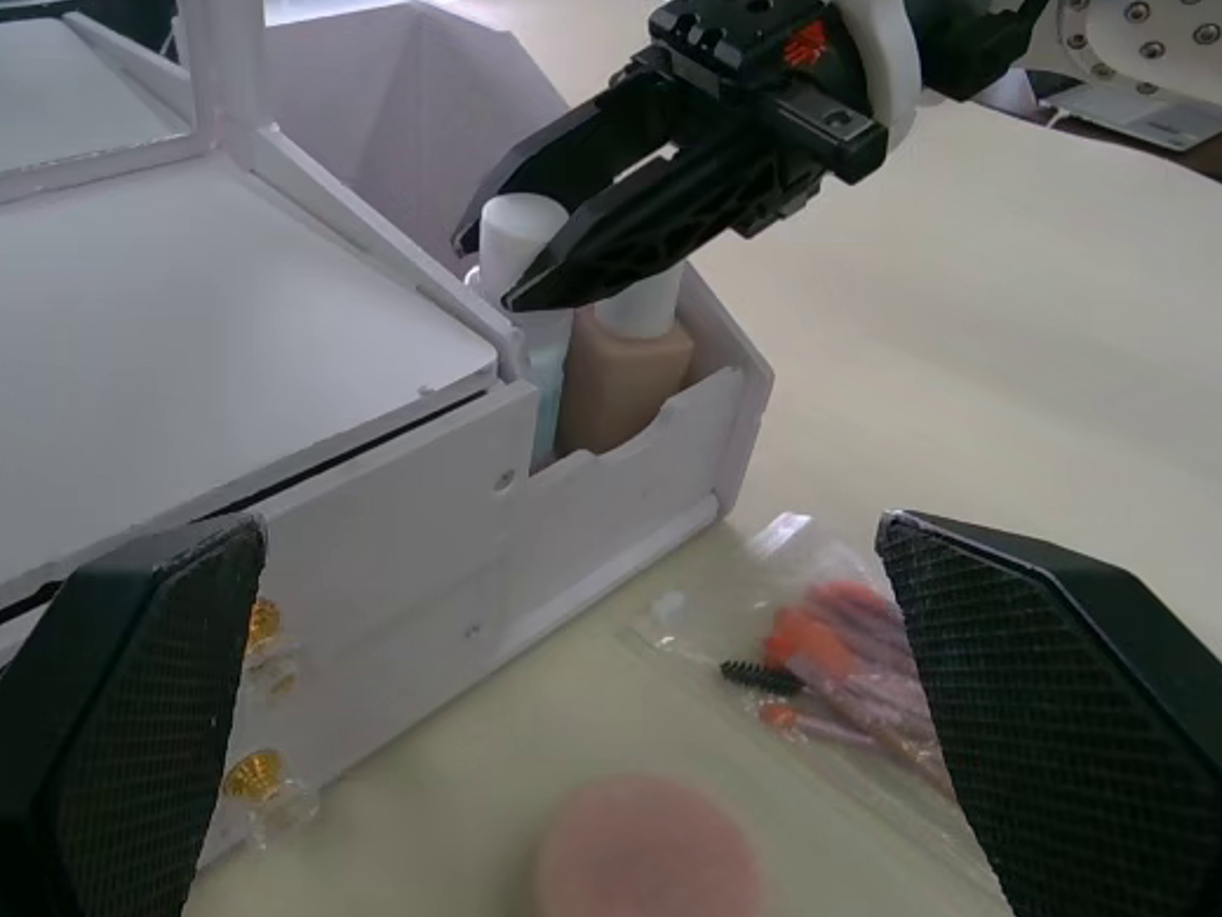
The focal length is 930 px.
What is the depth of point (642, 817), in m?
0.24
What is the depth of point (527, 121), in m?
0.32
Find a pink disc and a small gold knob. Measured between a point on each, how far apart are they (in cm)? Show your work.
Pink disc: pixel (645, 866), depth ≈ 22.8 cm
Small gold knob: pixel (259, 777), depth ≈ 21.0 cm
Offset in the image plane ≈ 9.5 cm
Depth offset = 22.8 - 21.0 = 1.8 cm
Total distance = √(offset in the image plane² + depth offset²) = √(9.5² + 1.8²) = 9.7 cm
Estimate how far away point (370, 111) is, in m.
0.34
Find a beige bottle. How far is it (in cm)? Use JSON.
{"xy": [628, 344], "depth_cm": 27.9}
